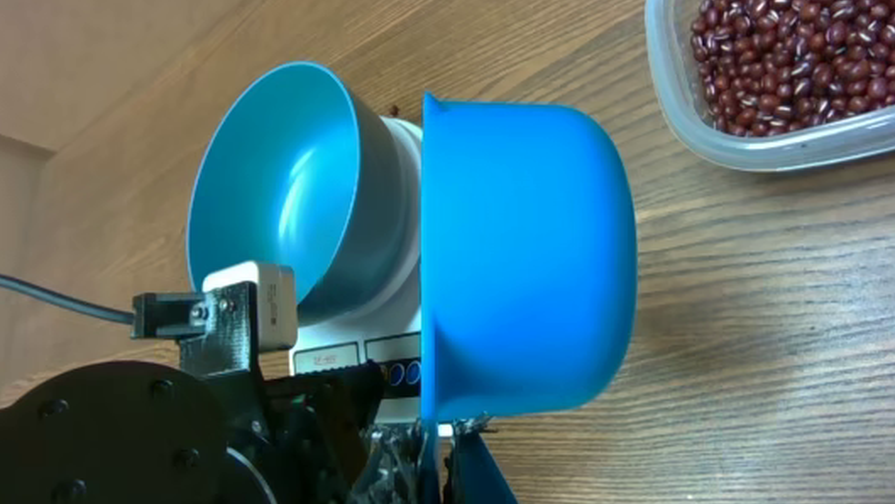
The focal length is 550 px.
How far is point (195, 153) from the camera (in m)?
0.61
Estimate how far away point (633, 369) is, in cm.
27.9
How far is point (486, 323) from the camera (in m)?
0.09
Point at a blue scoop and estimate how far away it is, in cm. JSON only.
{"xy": [528, 222], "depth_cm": 9.1}
